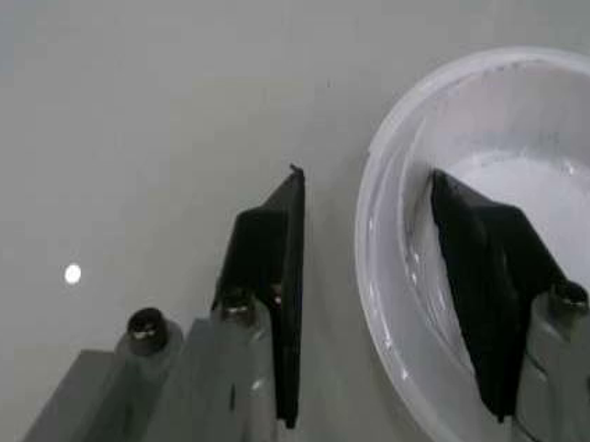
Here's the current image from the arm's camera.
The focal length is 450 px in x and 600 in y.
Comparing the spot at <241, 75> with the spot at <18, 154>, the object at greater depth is the spot at <241, 75>.
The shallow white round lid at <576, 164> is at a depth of 0.16 m.
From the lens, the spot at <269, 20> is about 0.17 m away.
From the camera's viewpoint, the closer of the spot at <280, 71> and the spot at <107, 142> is the spot at <107, 142>.
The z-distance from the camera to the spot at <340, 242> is 0.13 m.
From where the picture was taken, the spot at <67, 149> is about 0.14 m away.
